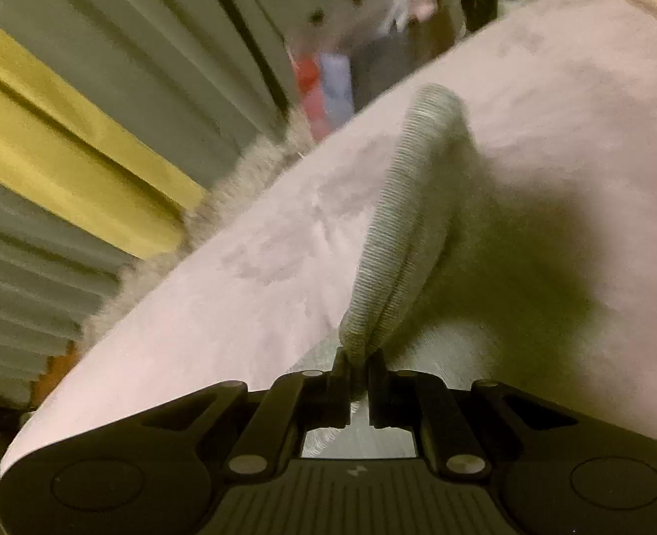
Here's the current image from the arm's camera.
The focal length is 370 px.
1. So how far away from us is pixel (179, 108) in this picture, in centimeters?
80.4 cm.
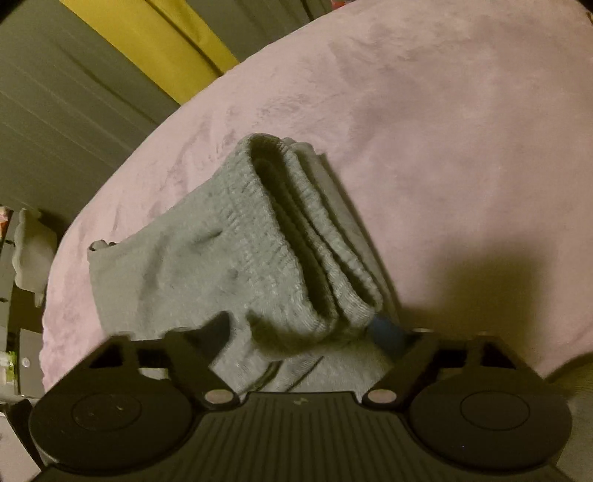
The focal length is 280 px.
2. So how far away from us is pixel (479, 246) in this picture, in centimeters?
16.8 cm.
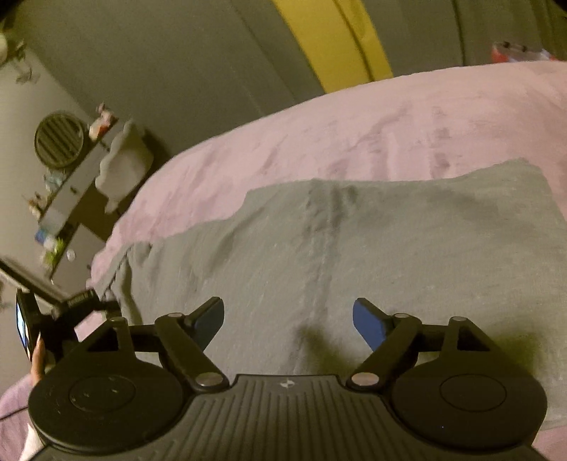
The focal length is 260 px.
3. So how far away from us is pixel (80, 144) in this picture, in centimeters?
166.9 cm.
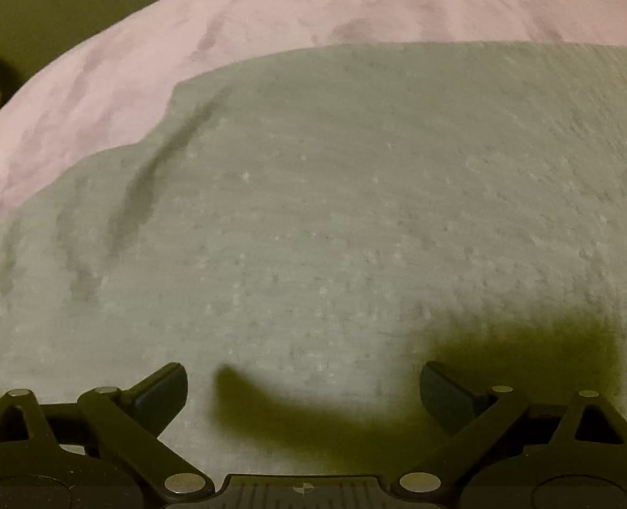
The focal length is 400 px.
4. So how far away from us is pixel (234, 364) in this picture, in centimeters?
16.9 cm.
